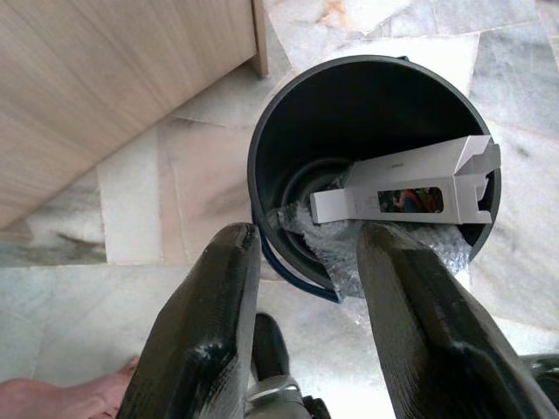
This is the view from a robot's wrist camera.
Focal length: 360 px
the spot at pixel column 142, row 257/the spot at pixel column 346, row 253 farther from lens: The spot at pixel column 142, row 257
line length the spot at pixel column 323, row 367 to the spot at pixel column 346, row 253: 28.9 centimetres
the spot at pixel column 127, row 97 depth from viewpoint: 51.0 centimetres
